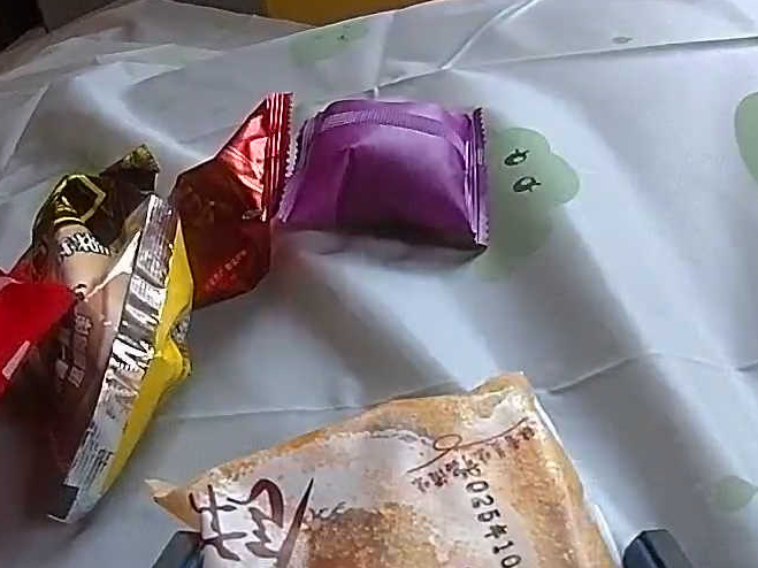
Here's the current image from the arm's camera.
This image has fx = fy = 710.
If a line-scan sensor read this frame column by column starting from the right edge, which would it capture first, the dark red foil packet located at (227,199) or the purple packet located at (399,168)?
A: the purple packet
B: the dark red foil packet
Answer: A
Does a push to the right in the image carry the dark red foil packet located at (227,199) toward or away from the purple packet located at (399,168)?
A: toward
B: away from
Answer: A
